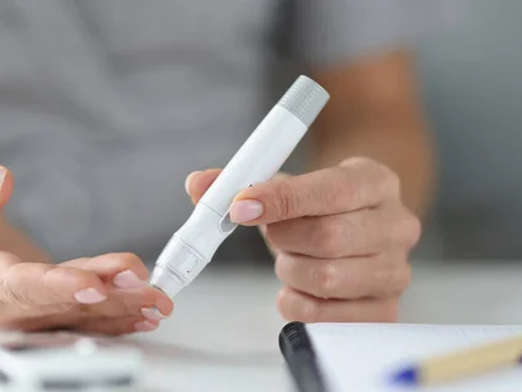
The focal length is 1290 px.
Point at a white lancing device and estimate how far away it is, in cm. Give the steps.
Pixel: (235, 181)
Opposite edges: (160, 288), (316, 83)
Size in the image = sqrt((316 - 160)**2 + (288 - 83)**2) = 258 px
Physical size ~ 11.4 cm
Depth = focal length * physical size / size in the image = 1290 * 11.4 / 258 = 57.0 cm
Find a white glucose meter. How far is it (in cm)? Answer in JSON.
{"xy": [64, 370], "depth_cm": 47.9}
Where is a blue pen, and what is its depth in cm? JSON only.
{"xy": [486, 358], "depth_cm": 49.4}
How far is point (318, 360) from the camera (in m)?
0.51
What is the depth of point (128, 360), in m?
0.49
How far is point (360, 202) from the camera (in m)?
0.61
